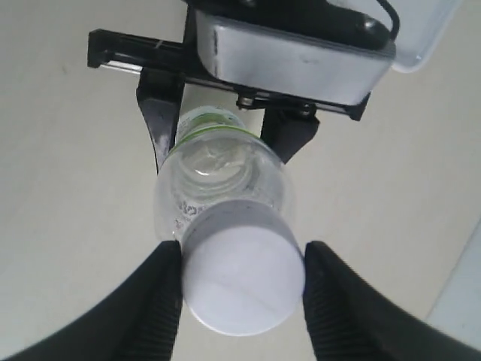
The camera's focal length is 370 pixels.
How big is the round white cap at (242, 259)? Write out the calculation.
True size ≈ 4.2 cm
Edges: (242, 200), (244, 334)
Size in pixels = √((244 − 242)² + (334 − 200)²) = 134 px
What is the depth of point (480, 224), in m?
0.482
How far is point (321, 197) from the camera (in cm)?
40.5
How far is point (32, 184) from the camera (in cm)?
30.3
